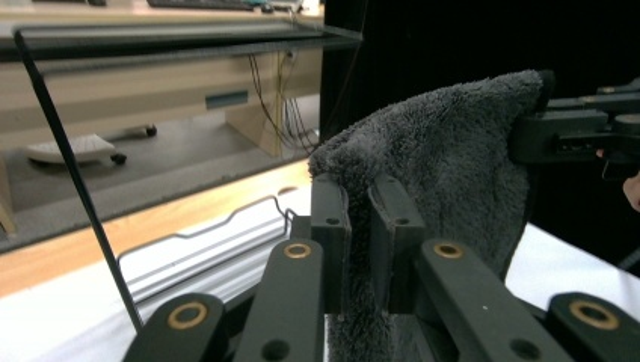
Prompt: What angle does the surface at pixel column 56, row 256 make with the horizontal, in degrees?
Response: 2 deg

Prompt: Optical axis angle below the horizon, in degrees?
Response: 32 deg

